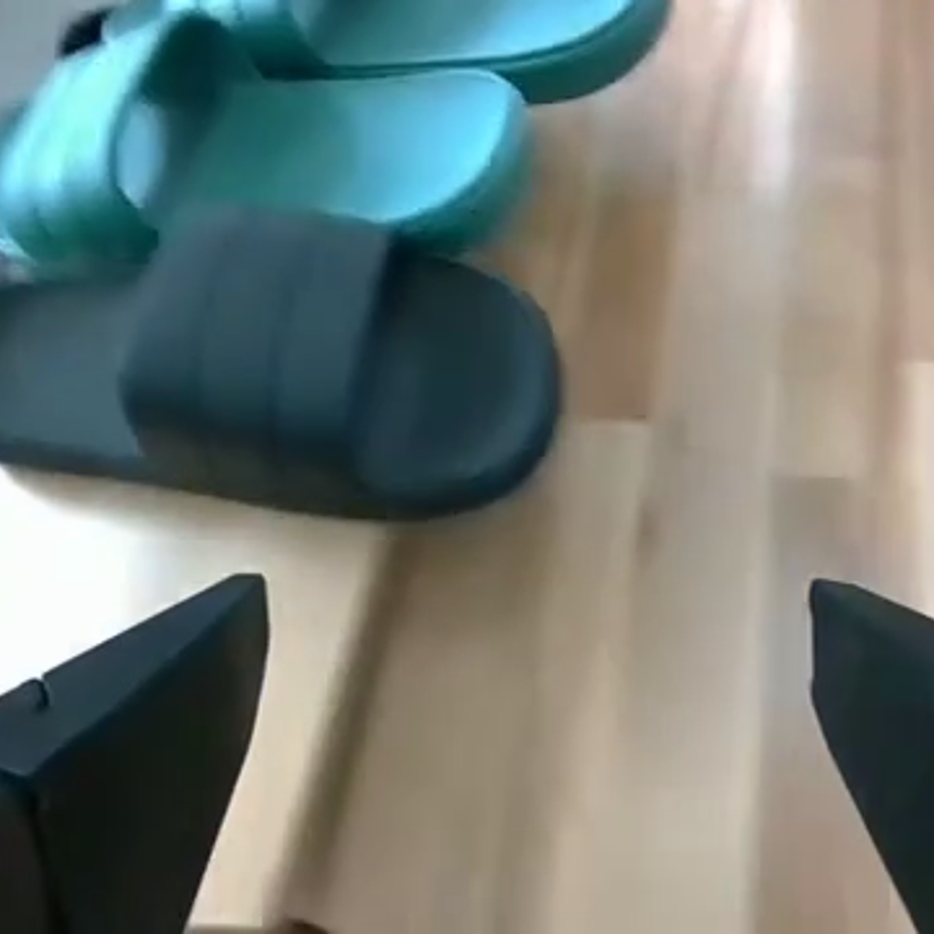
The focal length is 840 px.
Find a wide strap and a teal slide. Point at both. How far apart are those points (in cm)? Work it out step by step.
Wide strap: at (258, 299), depth: about 24.2 cm
Teal slide: at (154, 133), depth: about 32.2 cm
Gap across the image: about 10.2 cm
Depth gap = 32.2 - 24.2 = 8.0 cm
Straight-line distance = sqrt(gap across the image^2 + depth gap^2) = sqrt(10.2^2 + 8.0^2) = 13.0 cm
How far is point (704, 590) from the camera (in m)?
0.274
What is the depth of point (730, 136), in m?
0.373
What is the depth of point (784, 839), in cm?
23.4
